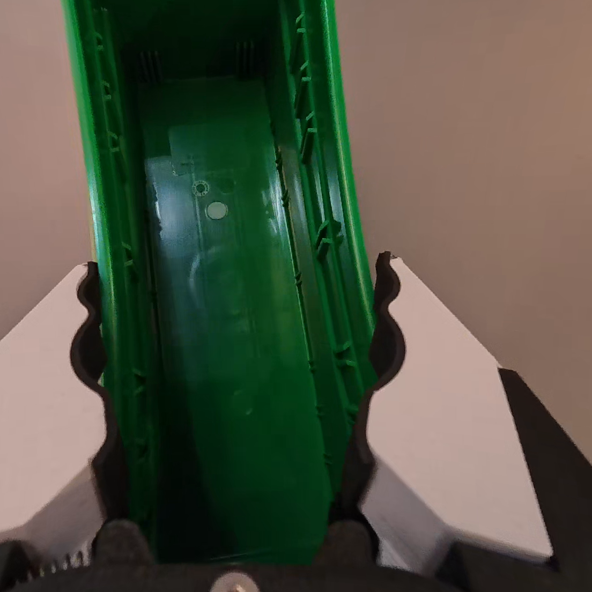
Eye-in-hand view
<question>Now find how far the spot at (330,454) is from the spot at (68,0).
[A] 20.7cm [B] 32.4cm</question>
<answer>A</answer>
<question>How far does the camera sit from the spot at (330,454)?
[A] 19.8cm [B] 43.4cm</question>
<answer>A</answer>
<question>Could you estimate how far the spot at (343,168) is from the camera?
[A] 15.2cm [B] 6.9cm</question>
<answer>A</answer>
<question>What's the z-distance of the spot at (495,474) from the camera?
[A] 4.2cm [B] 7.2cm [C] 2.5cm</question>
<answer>B</answer>
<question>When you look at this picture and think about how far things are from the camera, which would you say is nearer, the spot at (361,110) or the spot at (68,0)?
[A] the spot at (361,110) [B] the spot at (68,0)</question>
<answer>B</answer>
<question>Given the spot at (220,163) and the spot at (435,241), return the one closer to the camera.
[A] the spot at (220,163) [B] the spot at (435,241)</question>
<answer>A</answer>
